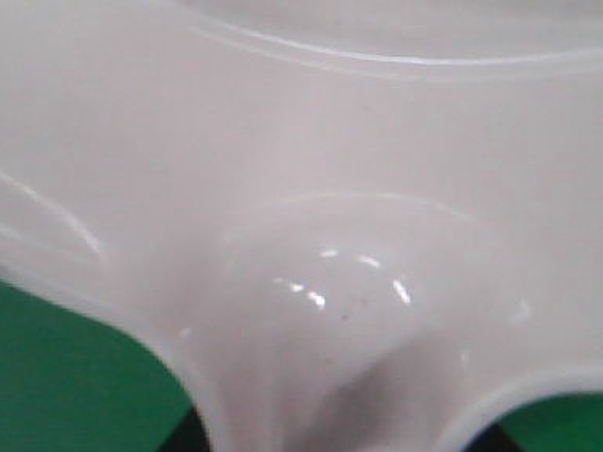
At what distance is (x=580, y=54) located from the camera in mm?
113

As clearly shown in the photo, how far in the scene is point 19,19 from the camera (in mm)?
117

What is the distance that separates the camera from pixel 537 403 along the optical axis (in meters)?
0.15

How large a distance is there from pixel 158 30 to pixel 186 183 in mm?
25

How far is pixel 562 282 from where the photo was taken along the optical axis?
0.11 m

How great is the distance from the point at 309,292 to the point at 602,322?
4.2cm

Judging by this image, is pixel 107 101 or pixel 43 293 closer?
pixel 107 101

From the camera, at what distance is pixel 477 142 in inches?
4.57

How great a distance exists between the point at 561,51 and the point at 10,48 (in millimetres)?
80

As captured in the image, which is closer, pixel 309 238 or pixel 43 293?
pixel 309 238

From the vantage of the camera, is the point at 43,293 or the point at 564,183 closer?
the point at 564,183

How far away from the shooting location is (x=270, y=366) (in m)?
0.10

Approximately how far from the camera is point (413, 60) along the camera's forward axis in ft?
0.39

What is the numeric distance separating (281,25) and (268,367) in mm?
53

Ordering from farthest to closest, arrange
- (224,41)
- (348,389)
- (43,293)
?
1. (43,293)
2. (224,41)
3. (348,389)

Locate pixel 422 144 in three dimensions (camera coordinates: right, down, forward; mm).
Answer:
(18, -12, 118)

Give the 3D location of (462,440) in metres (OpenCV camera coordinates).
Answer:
(0.021, 0.029, 0.103)

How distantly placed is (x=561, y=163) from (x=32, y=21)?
80 millimetres

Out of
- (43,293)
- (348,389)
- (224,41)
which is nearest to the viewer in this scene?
(348,389)

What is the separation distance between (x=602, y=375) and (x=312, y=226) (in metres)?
0.06

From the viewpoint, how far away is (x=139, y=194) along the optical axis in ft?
0.38

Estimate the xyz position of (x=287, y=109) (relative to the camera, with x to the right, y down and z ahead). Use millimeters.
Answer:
(-2, -18, 120)

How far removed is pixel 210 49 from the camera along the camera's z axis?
0.12m
